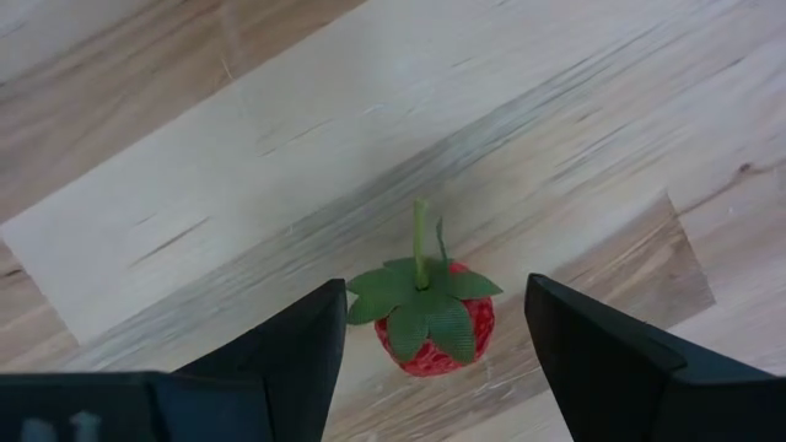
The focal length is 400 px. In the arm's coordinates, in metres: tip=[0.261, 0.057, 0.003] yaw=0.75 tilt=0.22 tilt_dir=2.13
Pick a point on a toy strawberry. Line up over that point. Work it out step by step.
Toy strawberry: pixel (428, 325)
Going straight down, the gripper lands at: (433, 294)
Offset right in the image ≈ -0.003 m
Offset up in the image ≈ -0.007 m
Image right, in the arm's axes = (cos(yaw), sin(yaw)) = (cos(0.75), sin(0.75)) = (0.732, 0.682)
Image up, in the arm's axes = (-sin(yaw), cos(yaw)) = (-0.682, 0.732)
Move = offset right × image right + offset up × image up = -0.003 × (0.732, 0.682) + (-0.007) × (-0.682, 0.732) = (0.003, -0.007) m
Target = tip + move = (0.261, 0.057) + (0.003, -0.007) = (0.264, 0.050) m
Length of the move = √(0.003² + (-0.007)²) = 0.008 m
Lined up before moving (within 0.02 m)? 0.008 < 0.02, so yes
